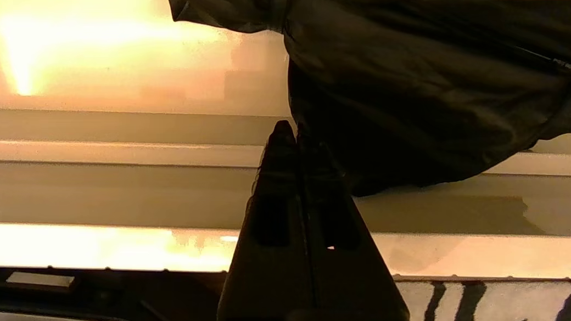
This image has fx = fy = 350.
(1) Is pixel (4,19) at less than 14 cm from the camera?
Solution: No
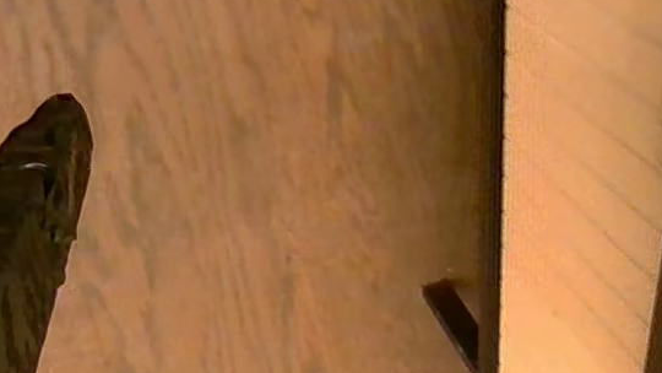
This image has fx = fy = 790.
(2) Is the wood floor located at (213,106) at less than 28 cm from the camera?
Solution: No
